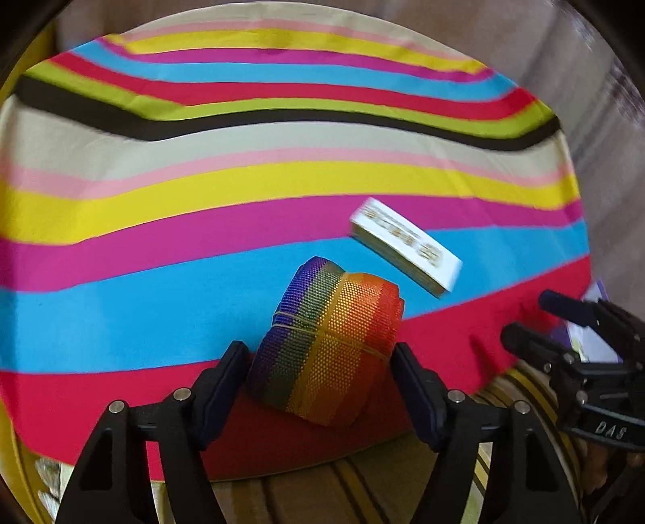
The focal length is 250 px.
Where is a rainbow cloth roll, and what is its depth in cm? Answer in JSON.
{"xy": [321, 359], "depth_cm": 9.4}
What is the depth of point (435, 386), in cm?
7.7
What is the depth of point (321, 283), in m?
0.113
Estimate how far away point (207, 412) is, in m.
0.067
